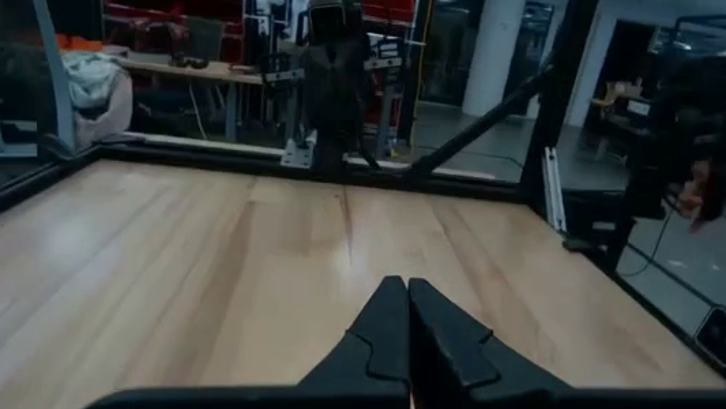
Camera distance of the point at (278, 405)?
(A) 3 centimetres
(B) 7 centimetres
A
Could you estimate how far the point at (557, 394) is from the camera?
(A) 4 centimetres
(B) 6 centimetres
A
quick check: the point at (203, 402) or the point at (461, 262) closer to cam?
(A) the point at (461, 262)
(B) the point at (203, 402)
B
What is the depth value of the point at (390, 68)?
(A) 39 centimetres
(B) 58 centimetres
B
